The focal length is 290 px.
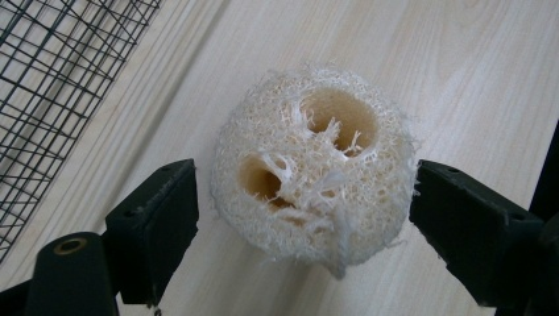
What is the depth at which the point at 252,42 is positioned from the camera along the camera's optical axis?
0.570 ft

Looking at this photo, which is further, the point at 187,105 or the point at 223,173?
the point at 187,105

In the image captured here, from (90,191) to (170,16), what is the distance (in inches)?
4.53

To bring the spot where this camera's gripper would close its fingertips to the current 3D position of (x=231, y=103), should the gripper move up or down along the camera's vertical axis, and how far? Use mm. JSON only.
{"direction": "up", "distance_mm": 40}

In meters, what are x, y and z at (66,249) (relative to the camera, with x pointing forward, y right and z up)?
(0.063, -0.047, -0.020)

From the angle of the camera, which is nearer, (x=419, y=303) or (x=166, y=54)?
(x=419, y=303)

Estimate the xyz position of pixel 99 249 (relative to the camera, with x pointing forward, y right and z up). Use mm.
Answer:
(61, -39, -20)

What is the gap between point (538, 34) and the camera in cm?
17.3

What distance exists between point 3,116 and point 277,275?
0.184 m

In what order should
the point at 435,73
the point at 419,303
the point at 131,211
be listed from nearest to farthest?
the point at 131,211
the point at 419,303
the point at 435,73

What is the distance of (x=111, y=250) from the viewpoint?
65 mm

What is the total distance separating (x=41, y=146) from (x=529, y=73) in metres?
0.289

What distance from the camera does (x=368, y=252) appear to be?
3.00 inches

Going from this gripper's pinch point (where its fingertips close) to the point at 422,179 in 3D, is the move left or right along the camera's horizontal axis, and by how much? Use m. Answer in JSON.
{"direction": "right", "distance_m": 0.036}

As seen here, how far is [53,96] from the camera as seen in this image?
0.554 feet

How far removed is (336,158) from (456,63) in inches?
5.44

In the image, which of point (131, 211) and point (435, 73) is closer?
point (131, 211)

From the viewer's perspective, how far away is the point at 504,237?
0.209 ft

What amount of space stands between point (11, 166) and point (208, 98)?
119mm

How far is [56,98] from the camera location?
0.168 m

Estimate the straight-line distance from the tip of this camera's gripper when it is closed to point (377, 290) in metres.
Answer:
0.084

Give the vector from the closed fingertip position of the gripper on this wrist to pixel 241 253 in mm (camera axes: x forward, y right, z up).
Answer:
(41, -30, -44)

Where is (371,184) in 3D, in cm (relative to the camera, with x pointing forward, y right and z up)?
(7.8, 2.5, -0.7)

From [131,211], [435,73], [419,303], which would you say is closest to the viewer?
[131,211]

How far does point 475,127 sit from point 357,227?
0.436ft

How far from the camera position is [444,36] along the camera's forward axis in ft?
0.569

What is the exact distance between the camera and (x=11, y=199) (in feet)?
0.523
